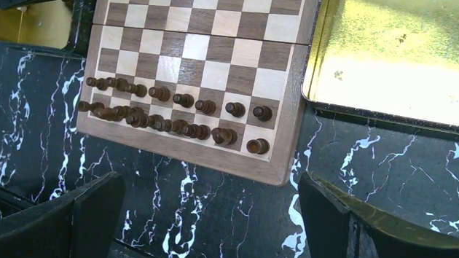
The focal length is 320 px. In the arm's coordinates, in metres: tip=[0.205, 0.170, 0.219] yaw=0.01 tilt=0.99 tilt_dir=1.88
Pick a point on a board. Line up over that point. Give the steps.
Board: at (224, 68)
Where the gripper would land: (289, 167)
Offset right in the image ≈ -0.068 m
Offset up in the image ≈ 0.108 m
Image right, in the arm's axes = (cos(yaw), sin(yaw)) = (cos(0.01), sin(0.01)) = (1.000, 0.010)
Image up, in the arm's axes = (-sin(yaw), cos(yaw)) = (-0.010, 1.000)
Move = offset right × image right + offset up × image up = -0.068 × (1.000, 0.010) + 0.108 × (-0.010, 1.000) = (-0.069, 0.107) m
Target = tip + move = (0.205, 0.170) + (-0.069, 0.107) = (0.136, 0.277) m
Distance to move = √((-0.069)² + 0.107²) = 0.127 m
Already lined up (within 0.02 m)? 0.127 ≥ 0.02, so no
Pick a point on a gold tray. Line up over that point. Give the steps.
Gold tray: at (421, 59)
Where the gripper would land: (289, 167)
Offset right in the image ≈ 0.121 m
Offset up in the image ≈ 0.101 m
Image right, in the arm's axes = (cos(yaw), sin(yaw)) = (cos(0.01), sin(0.01)) = (1.000, 0.010)
Image up, in the arm's axes = (-sin(yaw), cos(yaw)) = (-0.010, 1.000)
Move = offset right × image right + offset up × image up = 0.121 × (1.000, 0.010) + 0.101 × (-0.010, 1.000) = (0.120, 0.102) m
Target = tip + move = (0.205, 0.170) + (0.120, 0.102) = (0.325, 0.272) m
Distance to move = √(0.120² + 0.102²) = 0.157 m
Already lined up (within 0.02 m)? 0.157 ≥ 0.02, so no
